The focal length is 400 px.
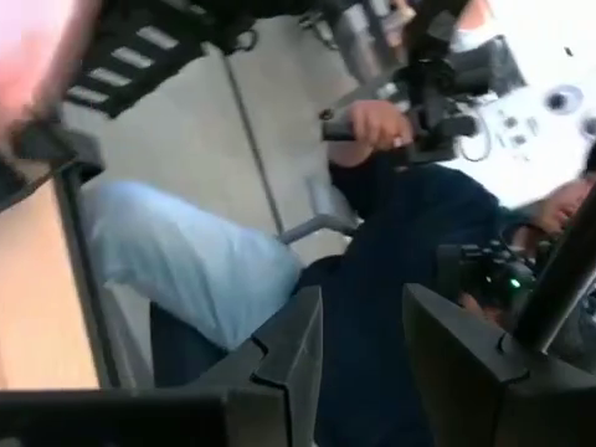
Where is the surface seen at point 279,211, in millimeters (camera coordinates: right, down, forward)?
(-96, -65, 2242)

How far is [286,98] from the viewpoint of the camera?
295.1 centimetres

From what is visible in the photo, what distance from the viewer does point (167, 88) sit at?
5.961ft

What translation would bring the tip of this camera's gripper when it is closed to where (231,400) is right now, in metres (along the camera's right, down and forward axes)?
(-0.023, -0.004, -0.072)

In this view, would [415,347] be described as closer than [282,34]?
Yes

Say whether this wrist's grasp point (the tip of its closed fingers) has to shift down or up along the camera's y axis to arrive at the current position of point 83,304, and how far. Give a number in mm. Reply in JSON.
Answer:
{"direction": "down", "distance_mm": 30}

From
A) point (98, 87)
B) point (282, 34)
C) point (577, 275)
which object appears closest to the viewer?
point (577, 275)

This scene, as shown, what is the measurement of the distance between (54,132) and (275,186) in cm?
204.5

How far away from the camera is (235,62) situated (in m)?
2.489

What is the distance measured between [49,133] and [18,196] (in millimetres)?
52

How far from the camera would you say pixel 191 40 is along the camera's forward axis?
1.616ft

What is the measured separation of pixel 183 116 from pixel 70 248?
170.3 cm

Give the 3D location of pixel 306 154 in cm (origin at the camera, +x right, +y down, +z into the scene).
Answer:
(6.2, -48.9, 286.8)

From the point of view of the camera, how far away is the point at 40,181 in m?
0.259

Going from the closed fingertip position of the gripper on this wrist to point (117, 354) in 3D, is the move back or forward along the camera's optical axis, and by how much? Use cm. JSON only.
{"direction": "forward", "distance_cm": 14.9}

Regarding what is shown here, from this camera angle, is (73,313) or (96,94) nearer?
(73,313)

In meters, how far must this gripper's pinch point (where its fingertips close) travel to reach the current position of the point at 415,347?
0.021

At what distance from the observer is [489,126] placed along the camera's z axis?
2.289 m

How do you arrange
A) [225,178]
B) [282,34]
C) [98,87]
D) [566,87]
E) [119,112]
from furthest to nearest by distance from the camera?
[282,34] > [566,87] > [225,178] > [119,112] > [98,87]

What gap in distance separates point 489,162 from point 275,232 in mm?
1303

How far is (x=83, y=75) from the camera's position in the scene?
0.478 metres

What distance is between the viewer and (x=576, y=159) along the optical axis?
2068mm

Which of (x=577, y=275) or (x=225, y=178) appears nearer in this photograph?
(x=577, y=275)

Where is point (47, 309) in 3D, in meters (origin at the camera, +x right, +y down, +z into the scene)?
(-0.141, 0.049, 0.234)

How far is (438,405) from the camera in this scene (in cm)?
8.0

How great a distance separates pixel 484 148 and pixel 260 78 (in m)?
1.500
